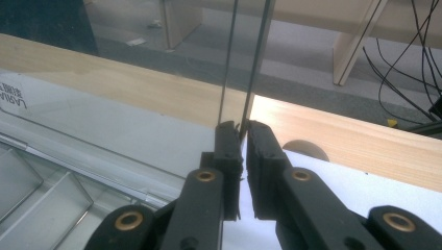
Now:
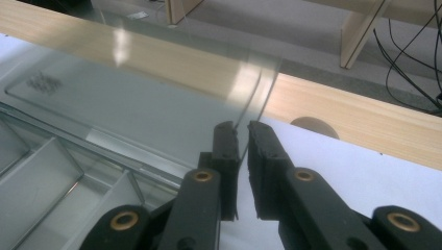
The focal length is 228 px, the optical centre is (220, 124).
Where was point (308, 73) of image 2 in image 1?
[302, 91]
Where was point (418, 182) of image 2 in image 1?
[402, 199]
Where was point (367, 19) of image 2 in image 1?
[355, 38]
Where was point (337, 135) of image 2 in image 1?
[327, 157]
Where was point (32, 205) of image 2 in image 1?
[48, 235]
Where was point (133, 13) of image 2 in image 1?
[133, 39]
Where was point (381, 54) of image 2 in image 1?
[372, 70]
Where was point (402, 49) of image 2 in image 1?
[392, 65]
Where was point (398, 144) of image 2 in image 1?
[384, 162]
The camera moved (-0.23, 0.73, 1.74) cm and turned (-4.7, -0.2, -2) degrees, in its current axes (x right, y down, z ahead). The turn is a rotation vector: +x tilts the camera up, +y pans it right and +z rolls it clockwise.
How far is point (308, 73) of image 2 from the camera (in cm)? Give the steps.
Match in image 1: (302, 91)
Lens distortion: small
With the camera's turn undone = (302, 91) rotated by (4.7, 0.2, 2) degrees = (306, 75)
Disparity in x = 306 - 308 = -2 px, too small to triangulate
Estimated depth ≈ 136.8 cm
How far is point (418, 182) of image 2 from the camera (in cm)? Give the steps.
Match in image 1: (402, 199)
Lens distortion: small
With the camera's turn undone = (402, 199) rotated by (4.7, 0.2, 2) degrees = (397, 185)
Disparity in x = 397 - 418 = -21 px
Pixels from centre = 397 - 220 = 177 px
Depth = (focal length × move right - pixels from centre × move ahead) / disparity = (228 × (-0.23) - 177 × 1.74) / (-21) = (-52.44 - 307.98) / (-21) = -360.42 / (-21) = 17.2 cm
